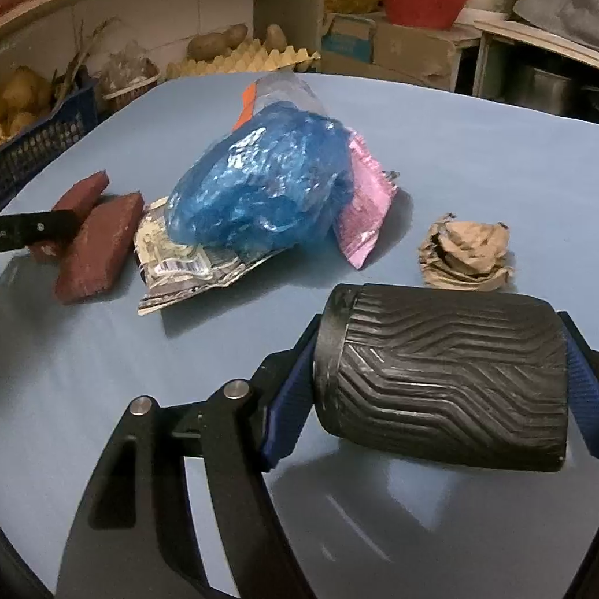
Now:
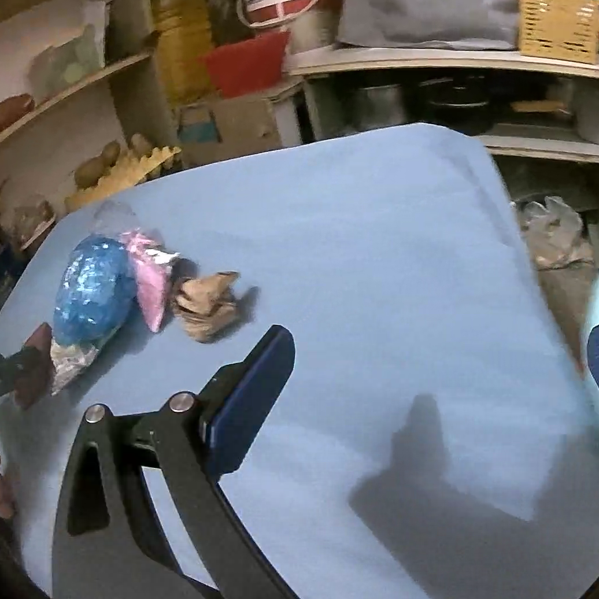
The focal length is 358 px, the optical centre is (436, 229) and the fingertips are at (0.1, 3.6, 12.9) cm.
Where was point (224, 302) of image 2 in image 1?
[503, 265]
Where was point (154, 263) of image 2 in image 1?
[380, 176]
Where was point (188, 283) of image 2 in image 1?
[457, 224]
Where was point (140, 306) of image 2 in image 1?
[340, 226]
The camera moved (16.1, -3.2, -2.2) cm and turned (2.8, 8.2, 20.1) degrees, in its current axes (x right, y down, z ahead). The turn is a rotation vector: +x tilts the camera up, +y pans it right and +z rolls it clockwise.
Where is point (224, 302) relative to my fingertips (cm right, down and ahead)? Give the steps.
Same point in image 1: (503, 265)
Lens distortion: too large to triangulate
Depth ≈ 21.1 cm
Right of the camera ≈ -14.6 cm
Down from the camera ≈ 5.1 cm
Offset = (right, down, depth) - fingertips = (-14.6, 5.1, 21.1) - (0.1, 3.6, 12.9) = (-14.7, 1.5, 8.2) cm
Is that point where the fingertips would close? no
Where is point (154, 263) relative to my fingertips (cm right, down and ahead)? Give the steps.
Same point in image 1: (380, 176)
Lens distortion: too large to triangulate
Depth ≈ 22.3 cm
Right of the camera ≈ -23.0 cm
Down from the camera ≈ 2.8 cm
Offset = (right, down, depth) - fingertips = (-23.0, 2.8, 22.3) - (0.1, 3.6, 12.9) = (-23.1, -0.8, 9.4) cm
Is that point where the fingertips would close? no
